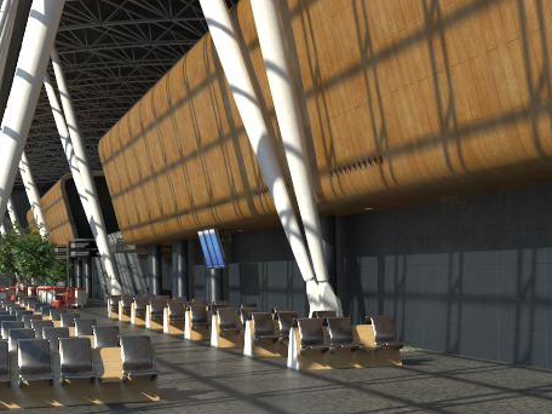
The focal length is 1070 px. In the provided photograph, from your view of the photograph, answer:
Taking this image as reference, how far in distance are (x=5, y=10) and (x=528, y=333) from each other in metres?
10.0

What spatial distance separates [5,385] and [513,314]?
9172 mm

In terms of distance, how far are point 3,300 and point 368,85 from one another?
21.7 metres

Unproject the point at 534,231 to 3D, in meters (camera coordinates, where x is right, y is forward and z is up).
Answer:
(4.32, 18.06, -0.43)

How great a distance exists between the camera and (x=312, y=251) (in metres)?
23.0

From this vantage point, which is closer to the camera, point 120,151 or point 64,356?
point 64,356

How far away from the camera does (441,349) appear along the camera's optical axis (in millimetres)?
21447

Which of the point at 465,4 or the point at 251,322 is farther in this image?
the point at 251,322

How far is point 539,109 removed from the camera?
46.8 ft

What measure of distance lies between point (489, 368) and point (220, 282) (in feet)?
69.0

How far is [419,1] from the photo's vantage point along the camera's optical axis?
656 inches

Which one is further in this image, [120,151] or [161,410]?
[120,151]

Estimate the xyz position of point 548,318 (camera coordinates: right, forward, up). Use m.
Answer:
(4.47, 17.58, -1.85)

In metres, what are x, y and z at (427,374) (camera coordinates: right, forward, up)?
(2.41, 16.92, -2.67)

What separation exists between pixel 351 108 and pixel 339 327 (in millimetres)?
4316

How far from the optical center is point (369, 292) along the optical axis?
25167 millimetres

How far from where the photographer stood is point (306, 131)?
22842mm

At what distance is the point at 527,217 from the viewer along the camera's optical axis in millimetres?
18294

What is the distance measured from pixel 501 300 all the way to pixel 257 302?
16300 mm

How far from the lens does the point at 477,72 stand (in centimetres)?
1553

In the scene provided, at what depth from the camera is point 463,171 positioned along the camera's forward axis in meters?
16.9

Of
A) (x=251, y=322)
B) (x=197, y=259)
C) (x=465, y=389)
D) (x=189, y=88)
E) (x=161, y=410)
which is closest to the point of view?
(x=161, y=410)

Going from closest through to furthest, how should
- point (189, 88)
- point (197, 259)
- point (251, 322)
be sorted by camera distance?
point (251, 322) → point (189, 88) → point (197, 259)
